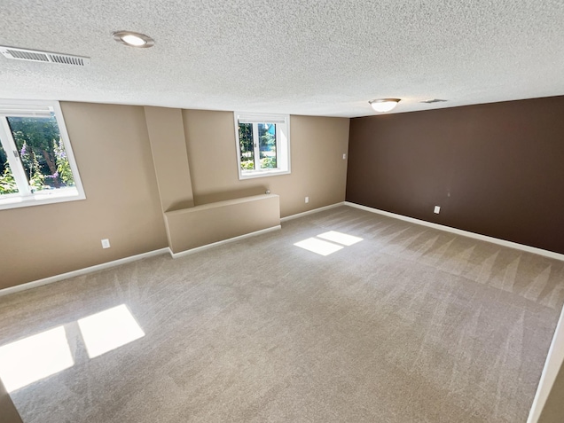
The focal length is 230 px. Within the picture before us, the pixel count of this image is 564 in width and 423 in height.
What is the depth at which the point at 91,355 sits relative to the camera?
177 cm

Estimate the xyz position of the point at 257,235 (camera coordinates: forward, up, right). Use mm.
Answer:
(3891, -410, -417)

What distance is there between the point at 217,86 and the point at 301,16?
4.05 feet

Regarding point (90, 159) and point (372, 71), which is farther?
point (90, 159)

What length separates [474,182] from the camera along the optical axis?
343cm

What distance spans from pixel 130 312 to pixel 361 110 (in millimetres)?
4014

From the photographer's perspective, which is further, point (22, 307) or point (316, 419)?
point (22, 307)

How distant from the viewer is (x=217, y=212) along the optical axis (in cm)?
345

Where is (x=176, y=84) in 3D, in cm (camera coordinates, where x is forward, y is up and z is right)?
(177, 99, -83)

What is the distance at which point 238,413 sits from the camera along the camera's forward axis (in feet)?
4.46

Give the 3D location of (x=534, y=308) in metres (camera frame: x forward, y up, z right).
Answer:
(2.12, -0.91, 2.37)

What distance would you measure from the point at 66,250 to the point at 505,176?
579 centimetres

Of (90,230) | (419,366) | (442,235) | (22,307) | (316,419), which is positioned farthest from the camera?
(442,235)

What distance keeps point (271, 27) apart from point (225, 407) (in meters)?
2.03

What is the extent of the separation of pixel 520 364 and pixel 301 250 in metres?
2.27

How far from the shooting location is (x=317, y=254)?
3183 millimetres

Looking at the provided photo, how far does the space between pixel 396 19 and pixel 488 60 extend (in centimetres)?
93

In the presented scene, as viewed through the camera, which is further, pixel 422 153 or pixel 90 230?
pixel 422 153

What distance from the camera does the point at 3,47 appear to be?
1.04m

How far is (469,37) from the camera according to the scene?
3.39 feet

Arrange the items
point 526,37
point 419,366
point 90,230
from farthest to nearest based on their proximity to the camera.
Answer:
point 90,230
point 419,366
point 526,37

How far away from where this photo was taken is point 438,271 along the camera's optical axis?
8.91 ft

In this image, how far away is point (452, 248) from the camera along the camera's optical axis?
129 inches
